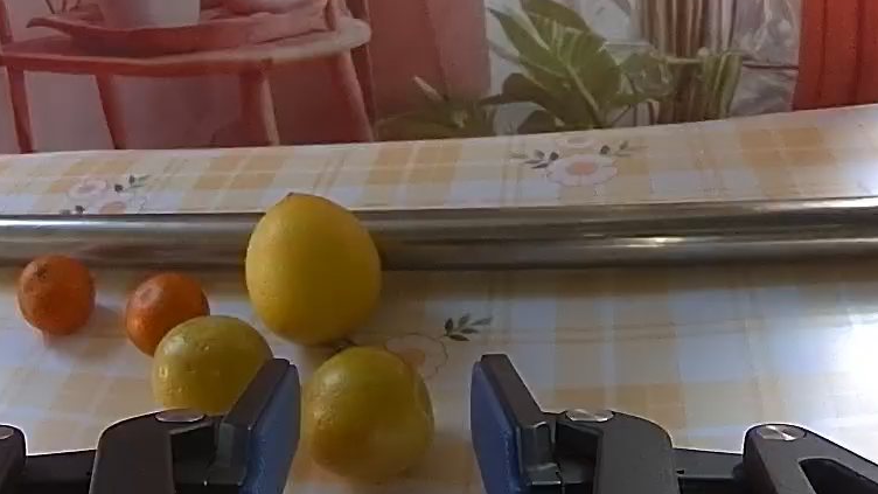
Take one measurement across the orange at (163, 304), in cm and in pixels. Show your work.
Real size ≈ 3.8 cm
Opposite edges: (125, 332), (197, 281)
Apparent size = √((197 - 125)² + (332 - 281)²) = 88 px
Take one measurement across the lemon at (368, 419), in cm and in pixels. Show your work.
Real size ≈ 4.6 cm
Opposite edges: (368, 347), (368, 482)
Apparent size = 482 - 347 = 135 px
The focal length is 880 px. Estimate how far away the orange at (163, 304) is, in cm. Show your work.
Depth = focal length × real size / apparent size = 880 × 3.8 / 88 = 38.0 cm
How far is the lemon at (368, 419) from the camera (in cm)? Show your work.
Depth = focal length × real size / apparent size = 880 × 4.6 / 135 = 30.0 cm
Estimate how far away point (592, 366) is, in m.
0.33
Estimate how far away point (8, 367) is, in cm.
37.3
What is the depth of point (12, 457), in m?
0.08
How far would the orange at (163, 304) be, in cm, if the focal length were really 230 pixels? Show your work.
Depth = focal length × real size / apparent size = 230 × 3.8 / 88 = 9.9 cm
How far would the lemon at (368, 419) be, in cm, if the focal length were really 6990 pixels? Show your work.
Depth = focal length × real size / apparent size = 6990 × 4.6 / 135 = 238.2 cm
